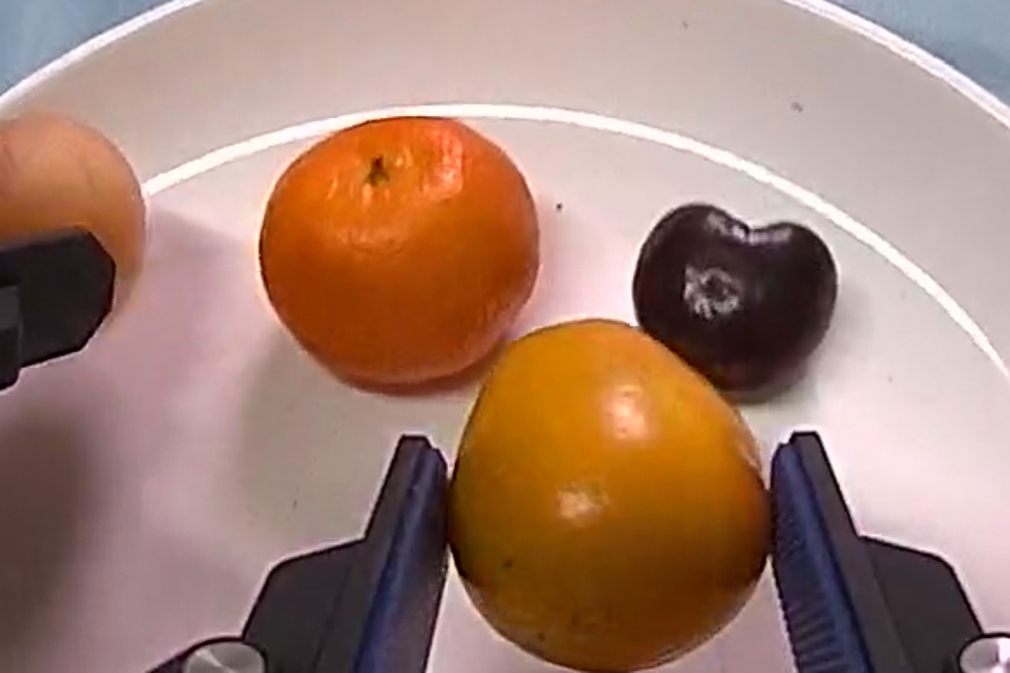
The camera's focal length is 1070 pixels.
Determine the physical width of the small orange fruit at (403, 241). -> 0.04 meters
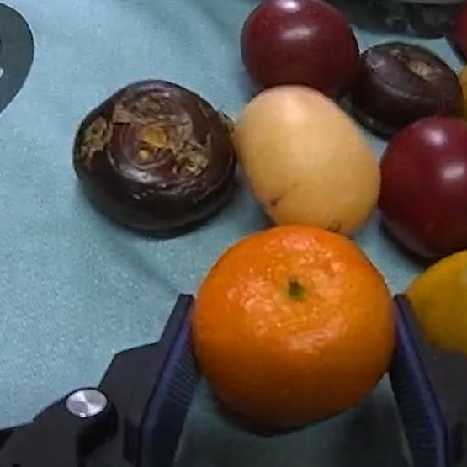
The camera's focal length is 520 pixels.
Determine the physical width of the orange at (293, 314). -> 0.04 meters
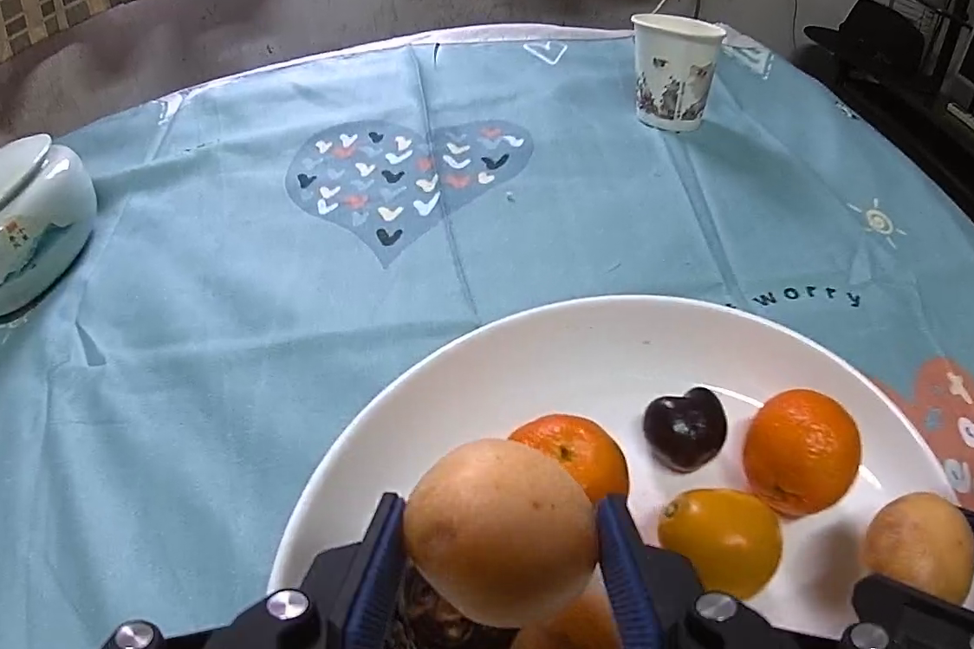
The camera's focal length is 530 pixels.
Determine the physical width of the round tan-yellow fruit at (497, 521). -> 0.04 meters
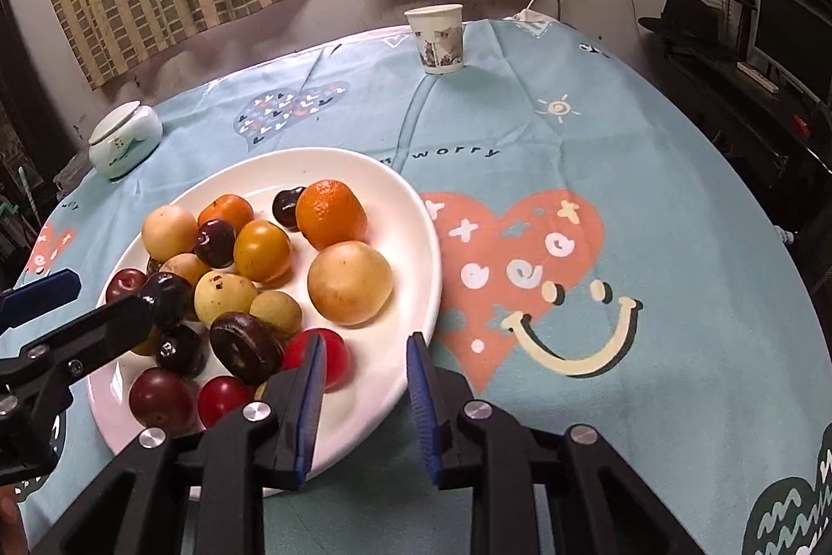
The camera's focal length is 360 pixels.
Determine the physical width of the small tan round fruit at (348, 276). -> 0.04 meters
